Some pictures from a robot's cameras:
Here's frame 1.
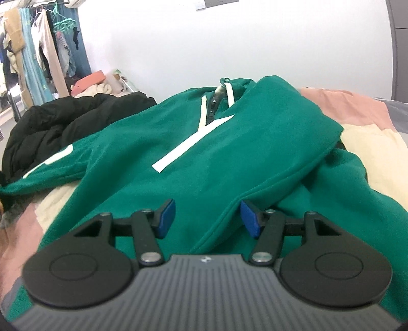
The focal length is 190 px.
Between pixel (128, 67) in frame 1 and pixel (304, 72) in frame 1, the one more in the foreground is pixel (304, 72) in frame 1.
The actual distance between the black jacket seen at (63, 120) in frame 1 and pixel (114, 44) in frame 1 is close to 1.36 m.
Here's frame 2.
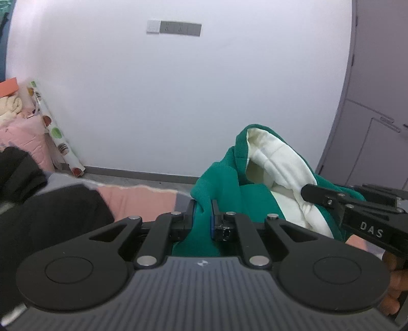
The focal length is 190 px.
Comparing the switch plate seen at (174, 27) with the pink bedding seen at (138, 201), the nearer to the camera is the pink bedding.
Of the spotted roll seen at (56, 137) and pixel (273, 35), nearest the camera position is pixel (273, 35).
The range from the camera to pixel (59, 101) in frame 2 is 1.03 m.
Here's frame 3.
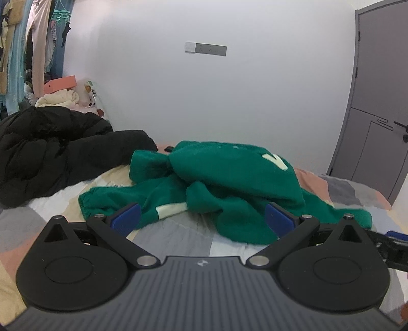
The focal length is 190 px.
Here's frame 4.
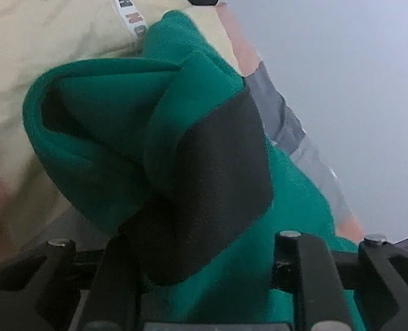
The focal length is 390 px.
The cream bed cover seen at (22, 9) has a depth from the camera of 0.25 m.
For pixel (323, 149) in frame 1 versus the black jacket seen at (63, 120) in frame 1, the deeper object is the black jacket seen at (63, 120) in frame 1.
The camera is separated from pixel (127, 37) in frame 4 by 0.36 m.
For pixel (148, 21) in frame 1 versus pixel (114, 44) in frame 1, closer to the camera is pixel (148, 21) in frame 1.
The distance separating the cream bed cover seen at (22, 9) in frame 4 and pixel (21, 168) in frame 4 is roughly 0.13 m.
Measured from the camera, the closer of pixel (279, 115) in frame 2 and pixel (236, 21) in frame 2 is pixel (236, 21) in frame 2.
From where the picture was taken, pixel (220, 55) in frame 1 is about 1.28 m away.
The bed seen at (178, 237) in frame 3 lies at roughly 0.37 m from the camera.
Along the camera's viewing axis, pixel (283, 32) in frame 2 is 0.94 m out.
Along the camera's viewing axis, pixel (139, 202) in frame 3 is 0.40 m out.
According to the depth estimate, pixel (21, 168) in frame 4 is 0.22 m from the camera.
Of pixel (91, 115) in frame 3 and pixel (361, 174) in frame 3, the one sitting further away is pixel (361, 174) in frame 3.
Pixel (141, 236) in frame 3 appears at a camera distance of 0.35 m.
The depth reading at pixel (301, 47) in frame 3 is 1.25 m.
